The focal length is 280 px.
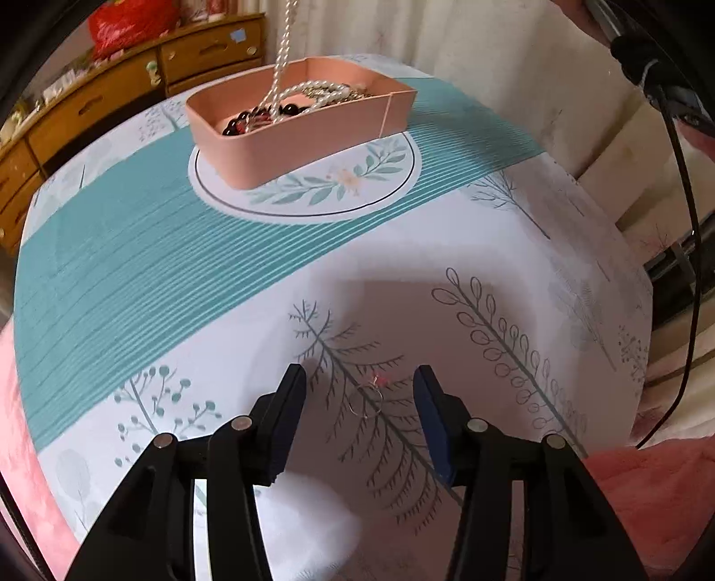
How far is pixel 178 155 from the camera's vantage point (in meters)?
0.182

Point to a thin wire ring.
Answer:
(365, 400)

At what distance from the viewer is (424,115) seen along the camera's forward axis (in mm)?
259

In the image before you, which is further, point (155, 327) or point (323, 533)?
point (155, 327)

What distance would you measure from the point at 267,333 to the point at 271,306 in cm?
1.5

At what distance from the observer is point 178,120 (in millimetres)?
208

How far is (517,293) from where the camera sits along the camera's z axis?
0.550ft

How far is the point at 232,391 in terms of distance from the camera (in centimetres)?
11.8

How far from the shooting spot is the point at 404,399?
12.9cm

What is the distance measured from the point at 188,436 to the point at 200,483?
2.5cm

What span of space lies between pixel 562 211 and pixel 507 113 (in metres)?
0.226

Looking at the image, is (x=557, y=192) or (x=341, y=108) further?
(x=557, y=192)

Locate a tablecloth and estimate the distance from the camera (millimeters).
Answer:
(187,277), 139 millimeters

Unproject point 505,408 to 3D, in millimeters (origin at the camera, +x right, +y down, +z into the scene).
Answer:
(86, 60, 133)

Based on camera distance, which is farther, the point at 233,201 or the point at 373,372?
the point at 233,201

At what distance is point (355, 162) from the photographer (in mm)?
197

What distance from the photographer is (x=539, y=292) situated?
0.172m

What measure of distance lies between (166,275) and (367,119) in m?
0.184

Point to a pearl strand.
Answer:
(281, 48)

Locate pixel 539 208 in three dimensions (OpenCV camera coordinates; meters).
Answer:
(0.183, -0.095, 0.218)

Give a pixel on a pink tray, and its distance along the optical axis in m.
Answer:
[312, 130], 0.157 m
